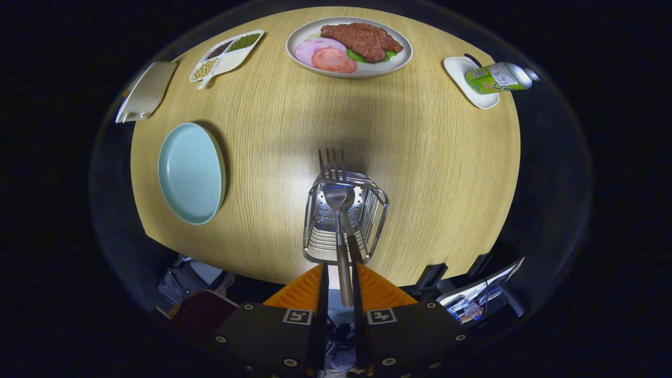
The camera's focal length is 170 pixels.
**Between the surface at column 272, row 301 and the surface at column 483, row 228, what's the distance?**
Around 435 millimeters.

**Between the surface at column 487, row 214 and the surface at column 398, row 271, what's the distance?**
Around 253 millimeters.

**Between the surface at column 301, row 159 and the surface at column 395, row 101, what's the distance?**
Around 175 millimeters.

**Does the gap between the lens and the surface at column 487, row 214 exceed 200 millimeters?**
yes

**please estimate depth for the surface at column 398, row 271**
Roughly 320 millimeters.

